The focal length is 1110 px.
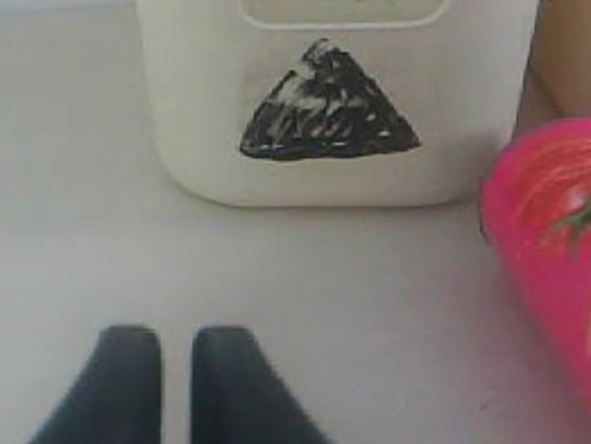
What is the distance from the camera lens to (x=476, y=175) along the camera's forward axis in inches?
18.78

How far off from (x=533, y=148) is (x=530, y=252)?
4.2 cm

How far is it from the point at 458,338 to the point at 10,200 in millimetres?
206

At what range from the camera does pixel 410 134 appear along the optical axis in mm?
451

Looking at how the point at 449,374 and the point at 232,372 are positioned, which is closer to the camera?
the point at 232,372

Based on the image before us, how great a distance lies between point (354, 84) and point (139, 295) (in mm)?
118

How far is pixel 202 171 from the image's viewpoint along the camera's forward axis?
1.548 feet

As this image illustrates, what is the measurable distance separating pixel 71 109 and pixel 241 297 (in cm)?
17.6

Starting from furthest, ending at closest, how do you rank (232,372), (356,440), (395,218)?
(395,218) > (356,440) > (232,372)

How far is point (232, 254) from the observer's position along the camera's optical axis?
1.507 ft

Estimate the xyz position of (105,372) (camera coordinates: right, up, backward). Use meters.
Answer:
(-0.017, -0.014, -0.100)

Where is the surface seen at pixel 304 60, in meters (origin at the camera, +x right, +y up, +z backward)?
(0.004, 0.062, -0.425)

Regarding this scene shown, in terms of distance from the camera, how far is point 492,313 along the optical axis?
0.430 metres

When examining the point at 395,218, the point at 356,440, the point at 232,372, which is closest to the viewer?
the point at 232,372

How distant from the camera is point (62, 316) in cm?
42.7

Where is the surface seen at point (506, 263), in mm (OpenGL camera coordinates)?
(76, -15, -417)

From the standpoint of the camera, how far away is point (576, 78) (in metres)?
0.520

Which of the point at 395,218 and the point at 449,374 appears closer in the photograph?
the point at 449,374

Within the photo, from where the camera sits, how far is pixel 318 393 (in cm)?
39.5

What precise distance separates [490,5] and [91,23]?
296mm

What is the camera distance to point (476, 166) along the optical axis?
1.554 feet

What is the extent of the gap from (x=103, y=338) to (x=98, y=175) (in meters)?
0.120
